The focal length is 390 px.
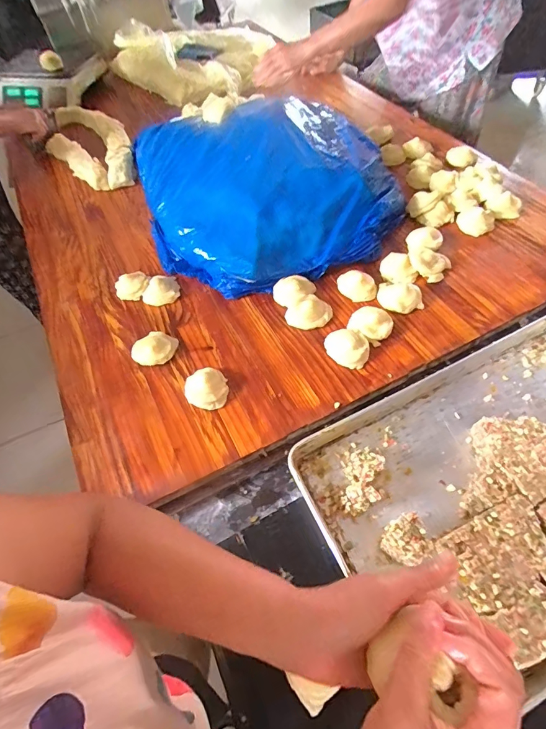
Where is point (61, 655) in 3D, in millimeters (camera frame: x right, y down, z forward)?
(-124, 170, 230)

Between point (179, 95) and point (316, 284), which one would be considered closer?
point (316, 284)

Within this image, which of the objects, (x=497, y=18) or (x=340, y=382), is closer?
(x=340, y=382)

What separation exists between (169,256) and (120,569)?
2.540 ft

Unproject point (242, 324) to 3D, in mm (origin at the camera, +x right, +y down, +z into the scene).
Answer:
(-63, -84, 821)

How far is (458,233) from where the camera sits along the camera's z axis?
35.98 inches

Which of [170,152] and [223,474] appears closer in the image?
[223,474]

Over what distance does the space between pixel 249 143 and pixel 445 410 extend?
776 mm

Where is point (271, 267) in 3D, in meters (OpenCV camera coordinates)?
(-0.003, -0.207, 0.840)

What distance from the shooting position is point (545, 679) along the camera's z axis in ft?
1.526

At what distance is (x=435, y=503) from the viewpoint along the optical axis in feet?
2.019

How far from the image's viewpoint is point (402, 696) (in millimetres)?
237

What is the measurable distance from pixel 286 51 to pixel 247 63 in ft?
1.266

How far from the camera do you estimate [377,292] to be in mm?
816

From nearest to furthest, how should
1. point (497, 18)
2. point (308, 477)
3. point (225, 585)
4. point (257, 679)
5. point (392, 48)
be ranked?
point (225, 585)
point (308, 477)
point (257, 679)
point (497, 18)
point (392, 48)

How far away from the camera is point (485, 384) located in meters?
0.713

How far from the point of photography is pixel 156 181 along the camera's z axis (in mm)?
1034

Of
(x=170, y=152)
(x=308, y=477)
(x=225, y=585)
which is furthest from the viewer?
(x=170, y=152)

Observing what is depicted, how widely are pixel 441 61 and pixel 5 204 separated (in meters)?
1.548

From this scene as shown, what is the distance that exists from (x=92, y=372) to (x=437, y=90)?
4.851 feet

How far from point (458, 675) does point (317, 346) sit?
565 mm

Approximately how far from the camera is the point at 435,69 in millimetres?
1352

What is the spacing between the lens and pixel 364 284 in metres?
0.819
